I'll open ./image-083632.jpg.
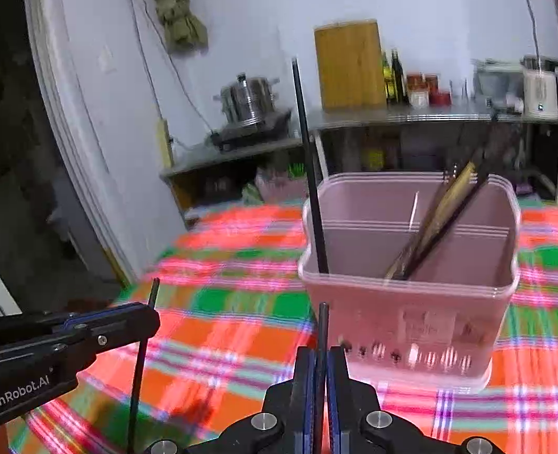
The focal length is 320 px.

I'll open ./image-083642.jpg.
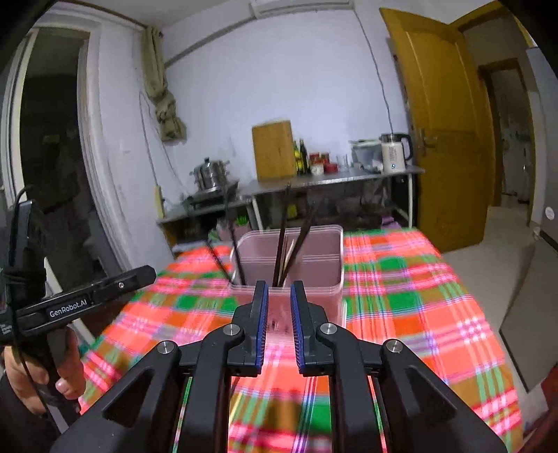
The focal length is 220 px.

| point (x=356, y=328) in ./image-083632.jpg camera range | 21.8 centimeters |
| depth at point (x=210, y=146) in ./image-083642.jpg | 161.1 centimeters |
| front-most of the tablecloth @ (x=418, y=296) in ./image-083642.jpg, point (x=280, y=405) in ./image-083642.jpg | Point (x=280, y=405) in ./image-083642.jpg |
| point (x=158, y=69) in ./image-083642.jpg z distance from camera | 112.3 centimeters |
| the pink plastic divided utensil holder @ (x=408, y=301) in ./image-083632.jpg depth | 18.1 centimeters |
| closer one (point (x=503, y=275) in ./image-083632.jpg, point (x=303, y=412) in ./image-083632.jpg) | Point (x=303, y=412) in ./image-083632.jpg |
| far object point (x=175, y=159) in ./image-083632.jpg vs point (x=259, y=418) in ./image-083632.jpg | Point (x=175, y=159) in ./image-083632.jpg |
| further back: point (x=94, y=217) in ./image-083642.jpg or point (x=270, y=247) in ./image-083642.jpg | Point (x=94, y=217) in ./image-083642.jpg |
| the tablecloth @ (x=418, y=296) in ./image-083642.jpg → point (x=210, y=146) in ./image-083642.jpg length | 174.8 centimeters |
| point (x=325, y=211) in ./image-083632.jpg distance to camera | 25.5 centimeters |
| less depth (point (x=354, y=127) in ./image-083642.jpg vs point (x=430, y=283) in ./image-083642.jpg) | Point (x=430, y=283) in ./image-083642.jpg |
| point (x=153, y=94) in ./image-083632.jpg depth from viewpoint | 135.8 centimeters |
